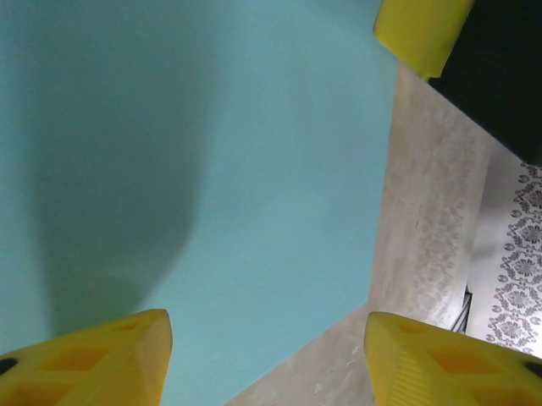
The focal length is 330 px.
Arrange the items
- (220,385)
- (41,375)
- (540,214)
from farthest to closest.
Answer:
(540,214) → (220,385) → (41,375)

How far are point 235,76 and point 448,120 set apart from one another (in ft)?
0.870

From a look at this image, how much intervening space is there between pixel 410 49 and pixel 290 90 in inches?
1.83

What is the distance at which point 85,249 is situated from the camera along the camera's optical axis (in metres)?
0.082

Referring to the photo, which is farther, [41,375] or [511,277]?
[511,277]

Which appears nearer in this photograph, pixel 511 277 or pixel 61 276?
pixel 61 276

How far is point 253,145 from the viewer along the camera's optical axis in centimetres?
12.0

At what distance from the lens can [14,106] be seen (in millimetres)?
67

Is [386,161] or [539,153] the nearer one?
[539,153]

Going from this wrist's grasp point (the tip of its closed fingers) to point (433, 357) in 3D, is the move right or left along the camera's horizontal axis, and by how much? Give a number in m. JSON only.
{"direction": "right", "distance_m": 0.034}

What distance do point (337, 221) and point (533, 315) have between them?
0.600 m

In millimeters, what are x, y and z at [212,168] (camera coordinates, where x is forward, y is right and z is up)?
(108, -17, 12)

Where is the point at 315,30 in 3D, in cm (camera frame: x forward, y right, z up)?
(13.5, 2.0, 7.2)

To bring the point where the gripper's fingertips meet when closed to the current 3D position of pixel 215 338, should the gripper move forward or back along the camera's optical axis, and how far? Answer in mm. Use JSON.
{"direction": "forward", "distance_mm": 29}

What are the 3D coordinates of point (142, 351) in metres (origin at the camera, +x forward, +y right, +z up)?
(0.075, -0.028, -0.033)

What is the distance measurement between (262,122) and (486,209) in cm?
61.4

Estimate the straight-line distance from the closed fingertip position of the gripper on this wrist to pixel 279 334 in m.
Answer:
0.067

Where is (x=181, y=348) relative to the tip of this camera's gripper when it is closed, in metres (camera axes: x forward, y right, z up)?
(0.018, -0.029, -0.014)

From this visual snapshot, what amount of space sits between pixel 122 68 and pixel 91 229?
40mm

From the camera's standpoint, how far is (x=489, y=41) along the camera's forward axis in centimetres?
8.3

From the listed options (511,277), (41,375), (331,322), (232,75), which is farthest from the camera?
(511,277)

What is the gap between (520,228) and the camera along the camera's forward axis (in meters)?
0.560

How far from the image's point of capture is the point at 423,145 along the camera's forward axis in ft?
0.856

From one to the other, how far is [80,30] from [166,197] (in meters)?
0.045

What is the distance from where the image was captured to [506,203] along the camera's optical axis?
56.8 centimetres

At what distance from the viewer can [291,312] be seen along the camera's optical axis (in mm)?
159

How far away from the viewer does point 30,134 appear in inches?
2.74
